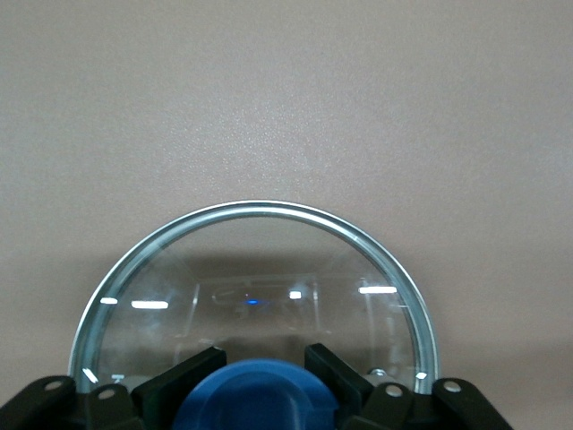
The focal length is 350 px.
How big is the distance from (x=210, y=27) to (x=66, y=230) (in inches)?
4.56

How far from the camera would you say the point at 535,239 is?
17.6 cm

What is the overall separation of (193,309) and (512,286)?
16.0cm

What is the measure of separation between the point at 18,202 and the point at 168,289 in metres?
0.079

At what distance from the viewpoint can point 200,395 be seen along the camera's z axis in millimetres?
115

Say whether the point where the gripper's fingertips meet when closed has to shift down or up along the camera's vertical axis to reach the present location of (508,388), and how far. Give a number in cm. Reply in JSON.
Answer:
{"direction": "down", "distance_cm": 2.5}

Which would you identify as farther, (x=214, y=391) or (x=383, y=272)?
(x=383, y=272)

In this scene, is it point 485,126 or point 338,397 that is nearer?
point 338,397

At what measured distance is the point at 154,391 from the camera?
10.9 cm

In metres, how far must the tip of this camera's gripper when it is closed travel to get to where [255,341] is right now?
0.007

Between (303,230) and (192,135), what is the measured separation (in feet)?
0.224

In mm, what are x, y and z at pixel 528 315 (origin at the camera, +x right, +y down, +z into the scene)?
(123, 50, 177)

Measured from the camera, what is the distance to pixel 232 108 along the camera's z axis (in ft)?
0.536

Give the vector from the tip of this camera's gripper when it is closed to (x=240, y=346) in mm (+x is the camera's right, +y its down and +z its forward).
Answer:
(-13, -1, 2)

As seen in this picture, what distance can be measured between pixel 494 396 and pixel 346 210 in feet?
0.404

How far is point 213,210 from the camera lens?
16.1 centimetres

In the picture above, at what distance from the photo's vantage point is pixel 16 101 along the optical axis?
0.511ft

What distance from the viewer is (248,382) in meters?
0.121

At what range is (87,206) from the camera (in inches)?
6.27

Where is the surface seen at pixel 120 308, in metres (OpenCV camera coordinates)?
(-0.078, 0.042, 0.160)

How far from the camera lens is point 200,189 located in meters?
0.163

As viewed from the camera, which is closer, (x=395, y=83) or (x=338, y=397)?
(x=338, y=397)

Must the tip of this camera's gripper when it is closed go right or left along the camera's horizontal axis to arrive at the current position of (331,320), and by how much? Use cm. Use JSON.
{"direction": "right", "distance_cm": 3.1}

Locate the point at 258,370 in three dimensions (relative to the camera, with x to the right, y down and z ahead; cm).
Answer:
(-1.1, 5.3, 12.1)

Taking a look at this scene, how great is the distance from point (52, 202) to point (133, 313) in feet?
0.209
